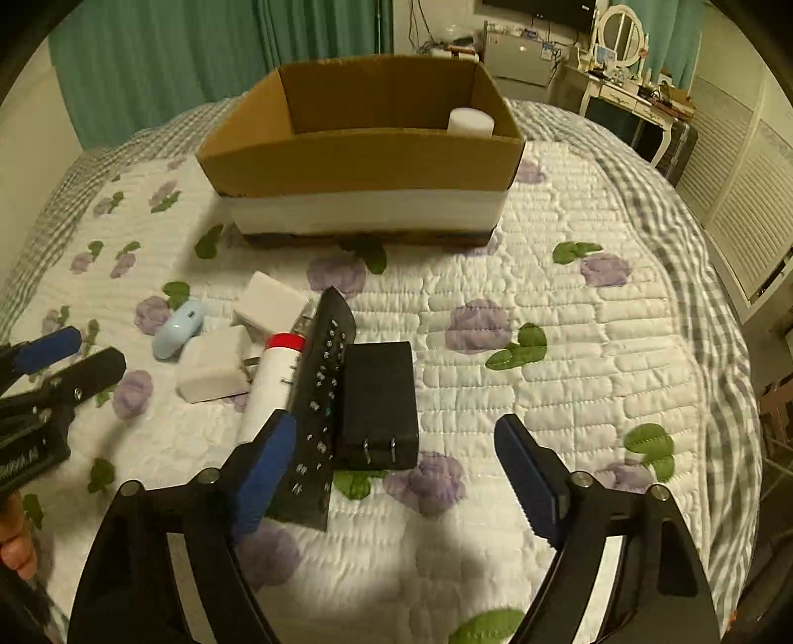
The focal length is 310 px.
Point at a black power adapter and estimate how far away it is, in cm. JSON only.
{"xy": [379, 403], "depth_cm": 14.6}
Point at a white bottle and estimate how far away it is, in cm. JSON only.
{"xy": [471, 121], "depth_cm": 17.1}
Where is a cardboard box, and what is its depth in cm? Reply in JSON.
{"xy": [362, 148], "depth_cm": 15.8}
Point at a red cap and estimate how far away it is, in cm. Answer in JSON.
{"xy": [286, 341], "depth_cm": 18.1}
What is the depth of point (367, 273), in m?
0.24
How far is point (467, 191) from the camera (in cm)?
18.8
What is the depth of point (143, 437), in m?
0.14
